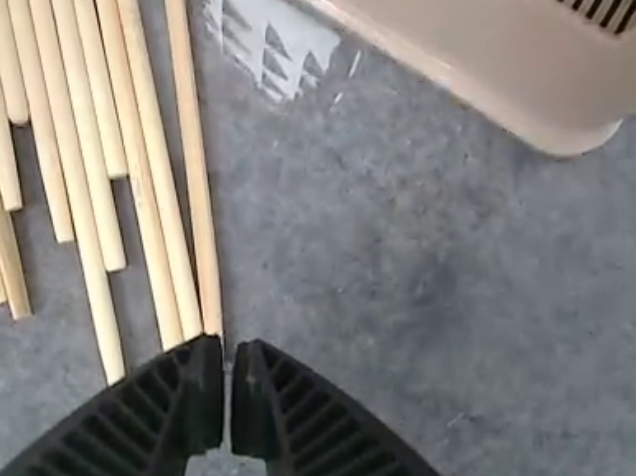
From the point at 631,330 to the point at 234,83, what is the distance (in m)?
0.13

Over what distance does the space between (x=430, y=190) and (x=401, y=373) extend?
0.169 ft

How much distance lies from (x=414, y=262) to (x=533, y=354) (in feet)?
0.14

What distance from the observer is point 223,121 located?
205 mm

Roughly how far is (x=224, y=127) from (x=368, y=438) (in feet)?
0.40

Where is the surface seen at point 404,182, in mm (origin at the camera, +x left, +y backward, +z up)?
(-24, -210, 16)

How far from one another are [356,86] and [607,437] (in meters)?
0.12

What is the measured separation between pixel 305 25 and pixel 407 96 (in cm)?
3.5

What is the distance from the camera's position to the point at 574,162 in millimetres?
218

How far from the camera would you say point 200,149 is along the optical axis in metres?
0.20

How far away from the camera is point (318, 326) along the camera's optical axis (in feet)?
0.66

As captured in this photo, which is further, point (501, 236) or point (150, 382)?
point (501, 236)

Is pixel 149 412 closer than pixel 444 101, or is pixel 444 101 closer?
pixel 149 412

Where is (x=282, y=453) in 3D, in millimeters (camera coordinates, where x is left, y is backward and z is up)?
(5, -101, -29)

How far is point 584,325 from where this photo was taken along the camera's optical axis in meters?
0.21

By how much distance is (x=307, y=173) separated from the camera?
0.677 ft

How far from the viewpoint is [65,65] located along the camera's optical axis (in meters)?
0.20

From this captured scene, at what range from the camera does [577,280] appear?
0.21 m

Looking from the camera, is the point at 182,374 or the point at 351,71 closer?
the point at 182,374

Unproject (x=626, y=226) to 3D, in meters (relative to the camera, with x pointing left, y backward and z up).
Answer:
(-0.088, -0.217, 0.003)

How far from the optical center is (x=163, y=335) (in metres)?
0.19
